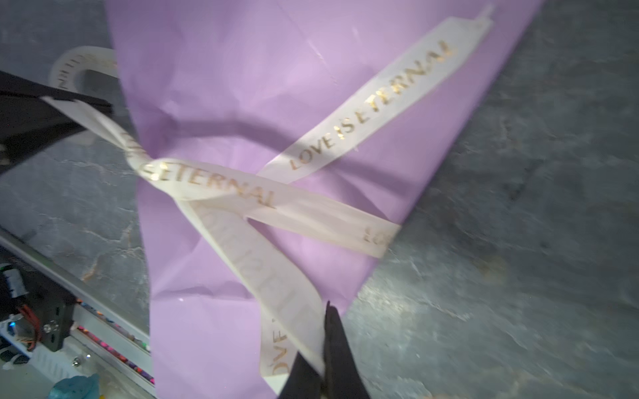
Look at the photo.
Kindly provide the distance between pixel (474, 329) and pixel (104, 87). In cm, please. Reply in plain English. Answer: As the crow flies, pixel (474, 329) to pixel (104, 87) is 40.7 centimeters.
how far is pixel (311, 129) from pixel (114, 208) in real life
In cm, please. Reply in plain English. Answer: Measured in 3D, the distance from pixel (114, 208) to pixel (311, 129) is 25.7 centimeters.
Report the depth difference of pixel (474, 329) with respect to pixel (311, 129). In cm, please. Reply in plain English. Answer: Seen from the camera, pixel (474, 329) lies further off than pixel (311, 129) by about 3.3 centimeters.
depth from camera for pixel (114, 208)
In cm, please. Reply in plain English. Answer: The estimated depth of pixel (114, 208) from the camera is 24.7 centimeters.
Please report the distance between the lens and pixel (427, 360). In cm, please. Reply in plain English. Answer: Looking through the camera, pixel (427, 360) is about 17.0 centimeters away.
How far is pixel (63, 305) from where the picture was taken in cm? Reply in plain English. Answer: From the lens, pixel (63, 305) is about 26.7 centimeters away.
